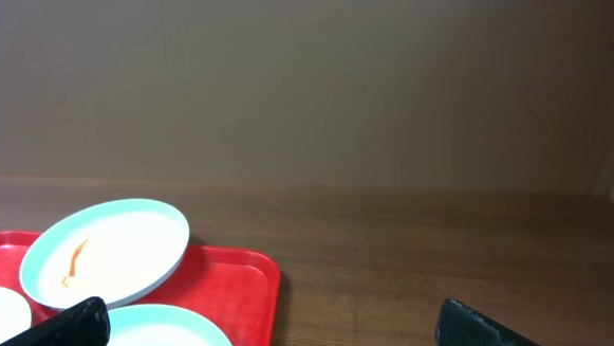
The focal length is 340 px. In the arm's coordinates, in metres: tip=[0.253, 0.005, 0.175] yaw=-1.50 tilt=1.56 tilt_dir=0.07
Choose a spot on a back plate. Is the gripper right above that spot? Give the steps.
Back plate: pixel (107, 252)
Spot straight below the gripper: below the image
Error right in the image ~ -0.201 m
Error up in the image ~ 0.272 m
Image right, in the arm's axes = (cos(yaw), sin(yaw)) = (cos(-1.50), sin(-1.50)) = (0.071, -0.997)
Image up, in the arm's axes = (-sin(yaw), cos(yaw)) = (0.997, 0.071)
Move = error right * image right + error up * image up = -0.201 * (0.071, -0.997) + 0.272 * (0.997, 0.071) = (0.257, 0.220) m
Target = tip + move = (0.253, 0.005) + (0.257, 0.220) = (0.510, 0.225) m
Length of the move = sqrt(0.257**2 + 0.220**2) = 0.338 m
Lined up (within 0.02 m)? 0.338 >= 0.02, so no
